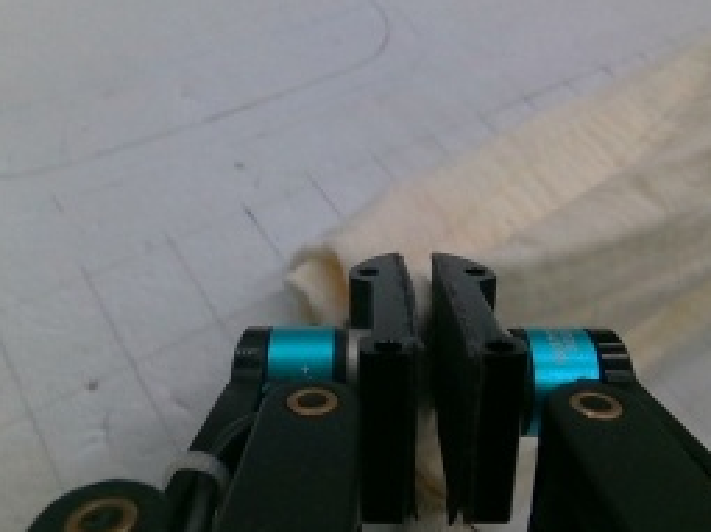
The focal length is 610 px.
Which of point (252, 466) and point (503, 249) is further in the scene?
point (503, 249)

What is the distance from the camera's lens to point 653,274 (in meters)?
0.14

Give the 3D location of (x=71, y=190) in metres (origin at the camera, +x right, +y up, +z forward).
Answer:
(-0.067, 0.018, 0.142)

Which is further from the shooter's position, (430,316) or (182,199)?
(182,199)

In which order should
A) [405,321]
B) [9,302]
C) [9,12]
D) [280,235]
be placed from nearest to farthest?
1. [405,321]
2. [9,302]
3. [280,235]
4. [9,12]

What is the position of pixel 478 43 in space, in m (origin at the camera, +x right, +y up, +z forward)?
(0.041, 0.075, 0.203)

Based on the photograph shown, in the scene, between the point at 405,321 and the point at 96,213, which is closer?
the point at 405,321

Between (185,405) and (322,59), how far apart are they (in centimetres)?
11.5

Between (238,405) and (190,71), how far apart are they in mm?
124

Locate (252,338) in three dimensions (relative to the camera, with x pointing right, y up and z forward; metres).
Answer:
(-0.015, -0.010, 0.085)

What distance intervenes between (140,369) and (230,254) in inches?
1.30

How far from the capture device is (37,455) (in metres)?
0.11

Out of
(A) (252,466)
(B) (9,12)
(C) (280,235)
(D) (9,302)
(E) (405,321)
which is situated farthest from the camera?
(B) (9,12)

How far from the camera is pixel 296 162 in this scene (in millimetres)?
159

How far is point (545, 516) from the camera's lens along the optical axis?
7.0 centimetres

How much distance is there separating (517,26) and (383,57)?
0.185 feet

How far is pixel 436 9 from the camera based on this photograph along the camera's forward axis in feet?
0.69

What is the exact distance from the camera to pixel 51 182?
14.2 centimetres

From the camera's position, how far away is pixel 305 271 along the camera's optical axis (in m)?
0.13

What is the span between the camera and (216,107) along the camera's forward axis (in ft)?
0.54

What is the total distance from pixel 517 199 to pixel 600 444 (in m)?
0.11

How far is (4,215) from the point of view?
0.14 meters

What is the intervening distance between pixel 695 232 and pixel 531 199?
0.04 metres
